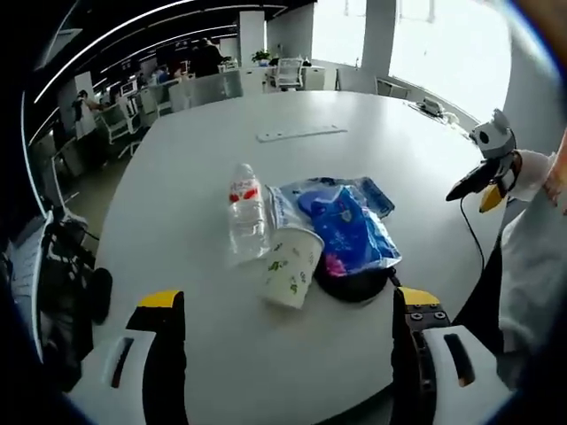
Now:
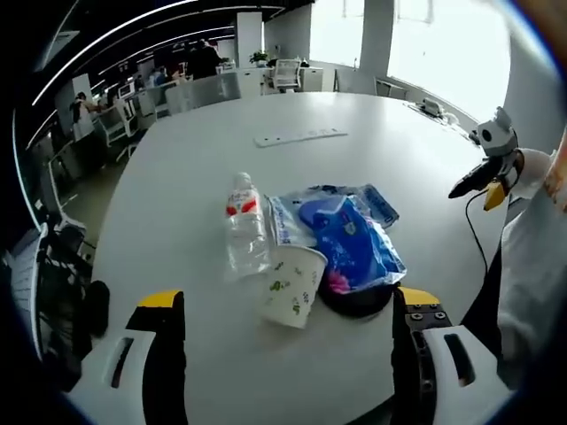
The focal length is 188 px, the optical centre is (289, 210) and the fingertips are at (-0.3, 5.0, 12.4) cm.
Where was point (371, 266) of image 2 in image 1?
[366, 251]
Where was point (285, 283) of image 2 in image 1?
[283, 263]
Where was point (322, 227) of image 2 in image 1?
[320, 214]
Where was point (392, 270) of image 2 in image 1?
[387, 256]
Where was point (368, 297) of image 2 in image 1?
[363, 280]
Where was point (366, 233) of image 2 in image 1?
[361, 220]
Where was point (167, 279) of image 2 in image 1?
[170, 267]
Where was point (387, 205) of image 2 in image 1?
[383, 196]
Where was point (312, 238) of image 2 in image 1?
[310, 226]
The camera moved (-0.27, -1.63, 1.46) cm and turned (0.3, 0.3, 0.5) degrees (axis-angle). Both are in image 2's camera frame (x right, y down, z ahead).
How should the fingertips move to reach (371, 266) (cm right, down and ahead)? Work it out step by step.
Match in image 1: (366, 251)
Lens distortion: too large to triangulate
Depth ~ 20.3 cm
Right of the camera ~ 9.9 cm
Down from the camera ~ 6.8 cm
Offset = (right, down, depth) - fingertips = (9.9, 6.8, 20.3) - (-0.3, 5.0, 12.4) = (10.2, 1.8, 7.9) cm
Between the fingers? no
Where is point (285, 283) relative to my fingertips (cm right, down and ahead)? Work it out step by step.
Match in image 1: (283, 263)
Lens distortion: too large to triangulate
Depth ~ 17.3 cm
Right of the camera ~ -0.3 cm
Down from the camera ~ 7.1 cm
Offset = (right, down, depth) - fingertips = (-0.3, 7.1, 17.3) - (-0.3, 5.0, 12.4) = (0.0, 2.1, 4.9) cm
Between the fingers? no
